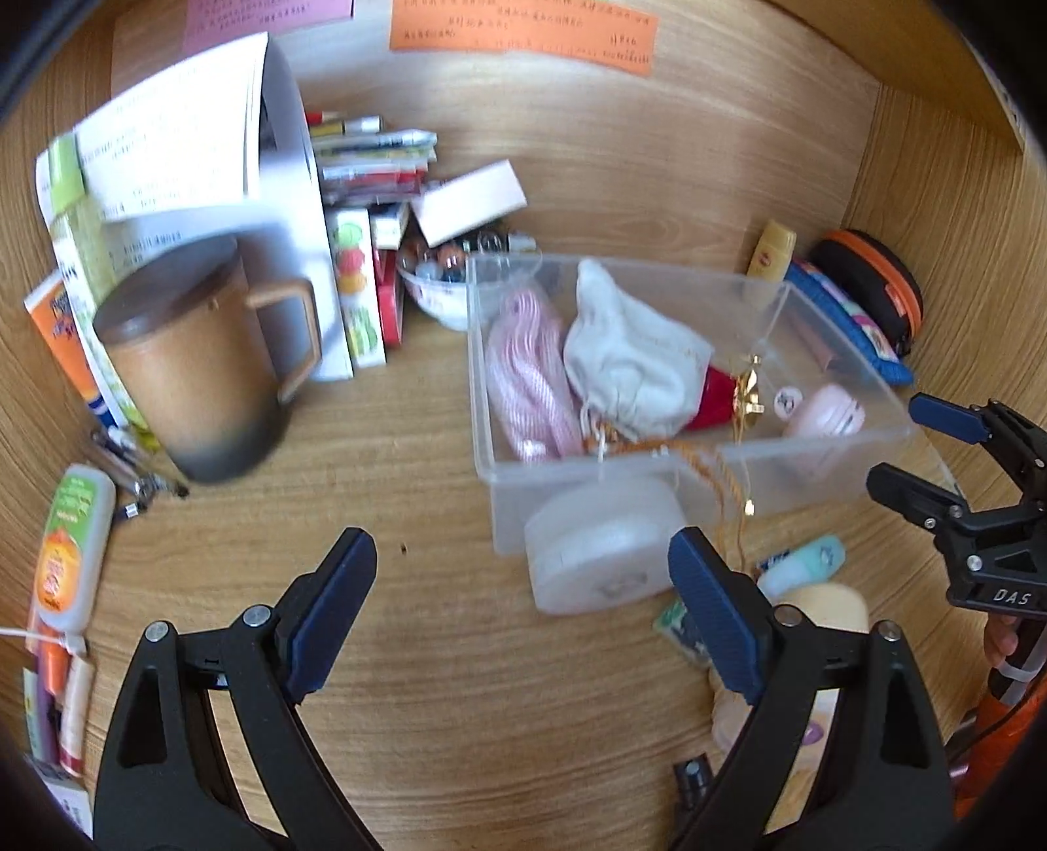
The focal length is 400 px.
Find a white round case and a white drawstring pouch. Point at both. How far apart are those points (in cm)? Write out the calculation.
White round case: at (603, 550), depth: about 12.1 cm
White drawstring pouch: at (627, 366), depth: about 18.8 cm
Gap in the image plane: about 7.2 cm
Depth gap = 18.8 - 12.1 = 6.7 cm
Straight-line distance = sqrt(gap in the image plane^2 + depth gap^2) = sqrt(7.2^2 + 6.7^2) = 9.8 cm
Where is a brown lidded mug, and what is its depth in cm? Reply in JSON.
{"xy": [195, 366], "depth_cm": 13.4}
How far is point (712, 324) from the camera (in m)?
0.283
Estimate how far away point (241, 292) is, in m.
0.149
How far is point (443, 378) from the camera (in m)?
0.259
